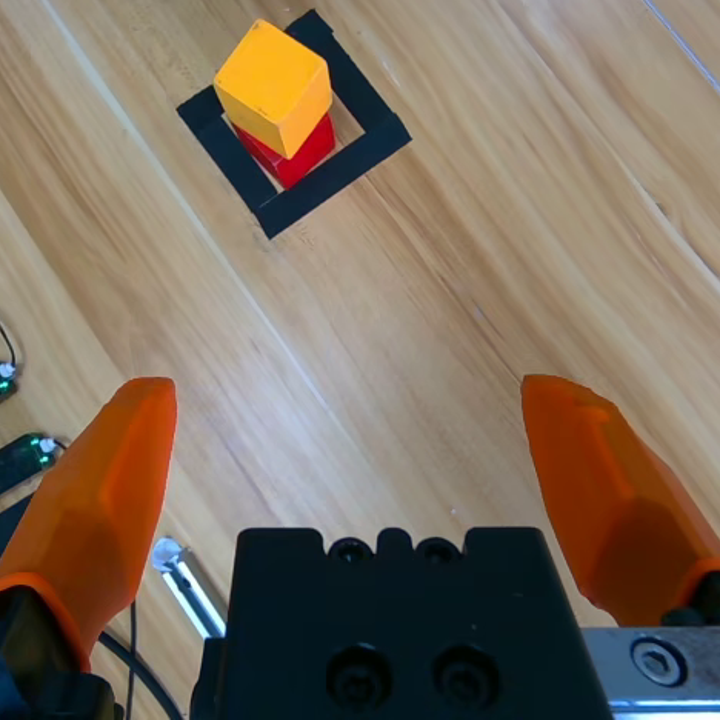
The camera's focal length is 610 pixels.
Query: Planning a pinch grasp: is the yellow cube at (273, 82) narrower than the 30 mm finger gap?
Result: no
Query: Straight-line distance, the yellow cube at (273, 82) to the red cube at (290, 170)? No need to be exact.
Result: 64 mm
